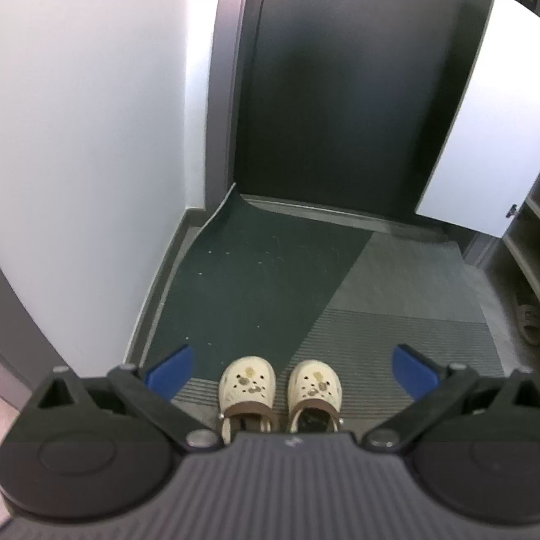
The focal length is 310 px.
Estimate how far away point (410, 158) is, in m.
0.942
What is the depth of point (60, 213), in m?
0.291
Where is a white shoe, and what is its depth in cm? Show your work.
Pixel: (315, 389)
Edges: (287, 396), (342, 395)
Size in pixels = sqrt((342 - 287)**2 + (396 - 395)**2) = 55 px
Actual size ~ 10.9 cm
Distance = focal length * actual size / size in pixels = 310 * 10.9 / 55 = 61.4 cm
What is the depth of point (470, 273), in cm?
102.3
